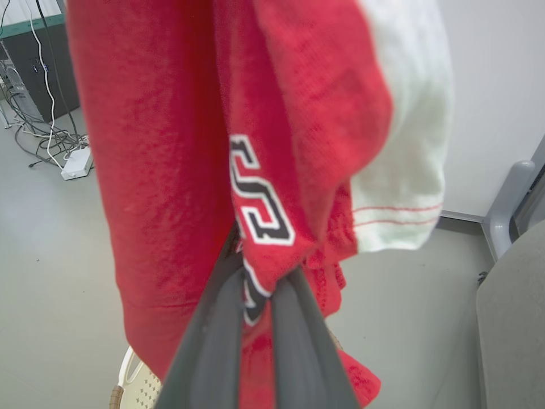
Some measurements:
Any idea how far the spot at x=516, y=163 is from the spot at x=507, y=195?
a. 80 mm b. 41 mm
Answer: a
Between the dark box at x=36, y=74 and the spot at x=541, y=364, how far is it?
a. 4270 mm b. 552 mm c. 1092 mm d. 2160 mm
Answer: d
the depth at the spot at x=541, y=364?
a. 140 mm b. 282 mm
Answer: b
What's the depth of the dark box at x=36, y=74 in this frame?
a. 1430 mm b. 2947 mm c. 694 mm
Answer: a
